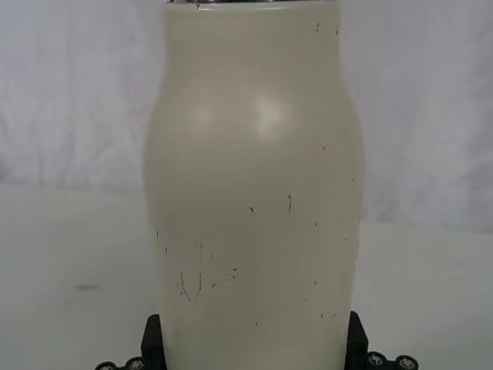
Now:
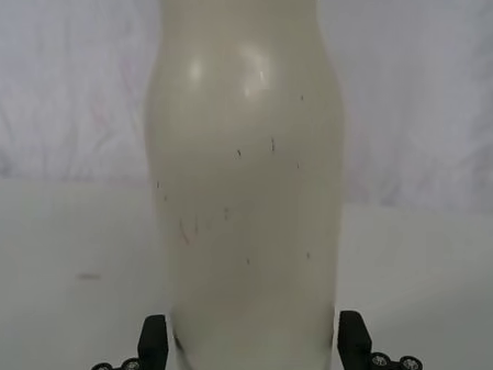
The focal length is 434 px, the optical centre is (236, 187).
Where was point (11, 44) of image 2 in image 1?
[11, 49]
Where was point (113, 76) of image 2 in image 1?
[113, 84]
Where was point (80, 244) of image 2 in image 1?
[77, 254]
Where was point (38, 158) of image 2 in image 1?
[35, 164]
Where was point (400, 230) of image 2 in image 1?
[397, 248]
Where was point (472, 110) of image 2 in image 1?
[470, 130]
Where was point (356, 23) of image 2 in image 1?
[358, 41]
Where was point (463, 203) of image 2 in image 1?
[459, 221]
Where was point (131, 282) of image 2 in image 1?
[128, 295]
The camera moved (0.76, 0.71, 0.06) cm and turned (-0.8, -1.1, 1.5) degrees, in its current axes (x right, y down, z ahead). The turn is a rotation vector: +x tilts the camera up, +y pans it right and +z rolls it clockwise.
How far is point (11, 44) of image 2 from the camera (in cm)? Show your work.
Same point in image 1: (11, 49)
Lens distortion: small
With the camera's turn undone = (11, 49) rotated by (0.8, 1.1, -1.5) degrees = (17, 49)
Parallax in x = 17 − 11 = 6 px, too small to triangulate
Depth by eye ≈ 54.1 cm
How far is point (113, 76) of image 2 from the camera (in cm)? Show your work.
Same point in image 1: (113, 84)
Lens distortion: small
With the camera's turn undone = (113, 84) rotated by (0.8, 1.1, -1.5) degrees = (119, 81)
Parallax in x = 119 − 113 = 6 px, too small to triangulate
Depth by eye ≈ 51.7 cm
